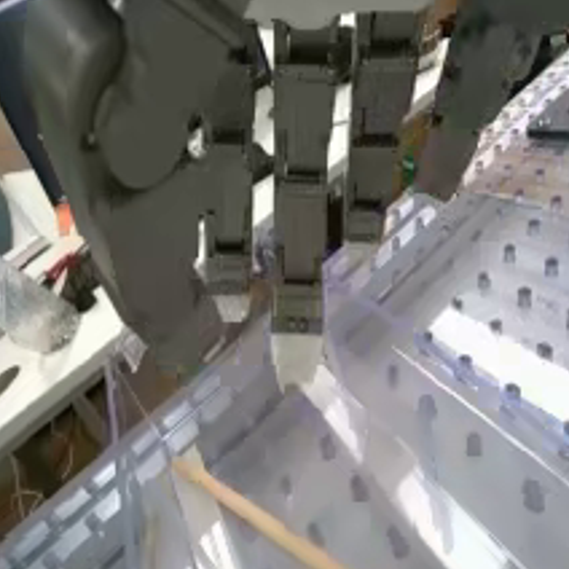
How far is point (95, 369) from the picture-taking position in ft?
1.614

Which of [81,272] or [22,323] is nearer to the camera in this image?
[22,323]

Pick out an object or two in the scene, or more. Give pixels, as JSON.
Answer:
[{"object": "slanting pale chopstick", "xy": [259, 519]}]

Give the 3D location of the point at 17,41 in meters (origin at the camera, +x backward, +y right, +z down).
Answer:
(-0.721, -0.527, -0.361)

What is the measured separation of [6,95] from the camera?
72.9 cm

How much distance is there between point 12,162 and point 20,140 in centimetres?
170.2

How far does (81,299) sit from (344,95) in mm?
693

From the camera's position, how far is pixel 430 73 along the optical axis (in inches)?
30.54

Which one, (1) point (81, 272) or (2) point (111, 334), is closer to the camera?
(2) point (111, 334)

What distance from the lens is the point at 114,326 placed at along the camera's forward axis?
53.5 cm

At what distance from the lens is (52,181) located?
778 mm

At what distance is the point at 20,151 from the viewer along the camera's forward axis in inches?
82.63

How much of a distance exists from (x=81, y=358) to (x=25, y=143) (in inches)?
18.32

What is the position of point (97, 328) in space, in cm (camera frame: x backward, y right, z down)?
(-54.6, -27.7, 4.9)

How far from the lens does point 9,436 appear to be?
0.461m

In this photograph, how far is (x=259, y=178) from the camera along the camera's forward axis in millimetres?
707

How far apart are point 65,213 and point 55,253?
21.7 cm
